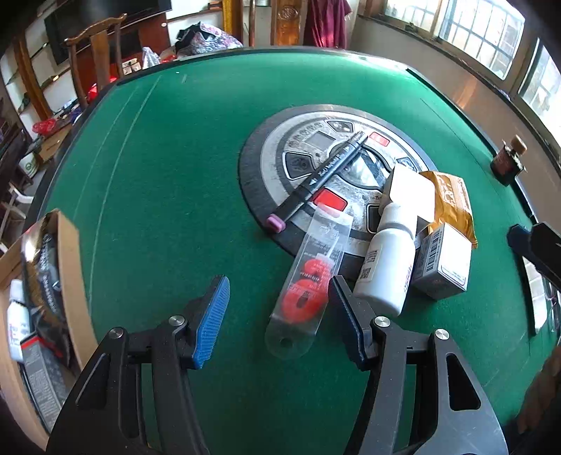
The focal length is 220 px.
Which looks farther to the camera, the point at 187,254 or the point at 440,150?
the point at 440,150

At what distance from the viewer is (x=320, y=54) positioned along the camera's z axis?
15.39 inches

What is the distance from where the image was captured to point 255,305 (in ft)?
0.443

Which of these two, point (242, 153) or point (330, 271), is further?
point (242, 153)

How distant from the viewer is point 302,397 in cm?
10.6

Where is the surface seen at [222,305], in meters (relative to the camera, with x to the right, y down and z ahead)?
(-0.029, 0.040, 0.106)

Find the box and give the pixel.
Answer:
(67,252)

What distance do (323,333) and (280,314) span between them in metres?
0.033

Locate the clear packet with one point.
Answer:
(309, 277)

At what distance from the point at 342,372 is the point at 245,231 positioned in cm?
12.2

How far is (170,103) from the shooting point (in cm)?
25.6

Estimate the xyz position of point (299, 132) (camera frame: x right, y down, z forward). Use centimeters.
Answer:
(2.3, -10.4, 21.7)

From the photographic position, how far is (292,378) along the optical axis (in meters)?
0.113

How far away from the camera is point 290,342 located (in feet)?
0.390

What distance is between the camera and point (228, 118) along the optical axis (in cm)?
23.0

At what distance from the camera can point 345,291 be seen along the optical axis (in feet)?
0.326

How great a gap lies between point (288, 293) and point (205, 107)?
10.03 inches

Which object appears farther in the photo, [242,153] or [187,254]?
[242,153]

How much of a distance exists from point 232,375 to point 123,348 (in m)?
0.079
